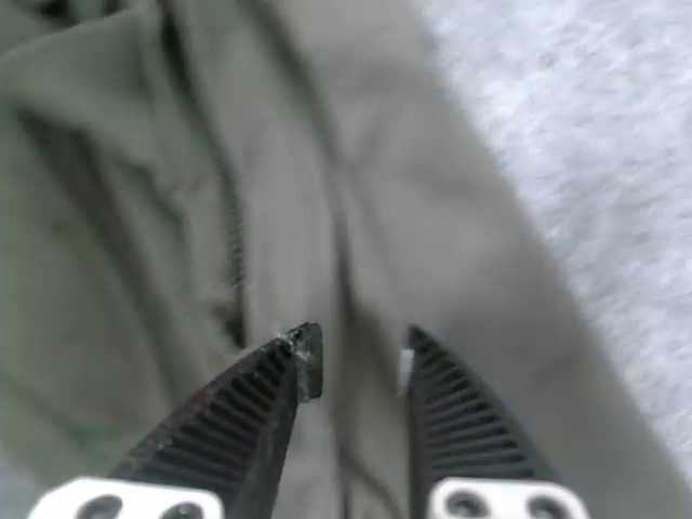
Question: Let me know the depth of the olive cloth near (x=270, y=162).
Options: 0.053 metres | 0.148 metres | 0.088 metres
Answer: 0.148 metres

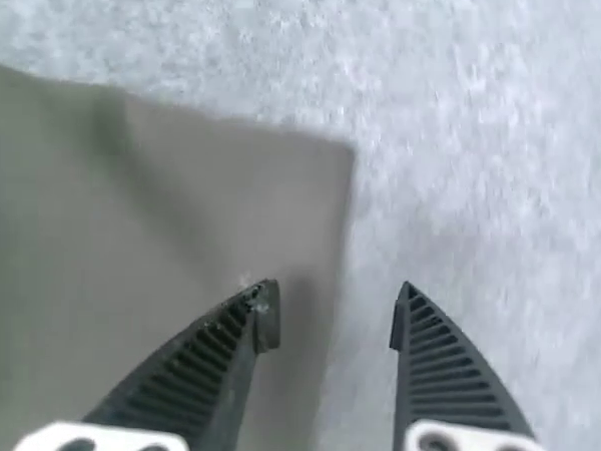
Question: Let me know the depth of the olive shirt near (x=130, y=229).
Options: 0.363 metres | 0.241 metres | 0.160 metres | 0.548 metres
Answer: 0.160 metres

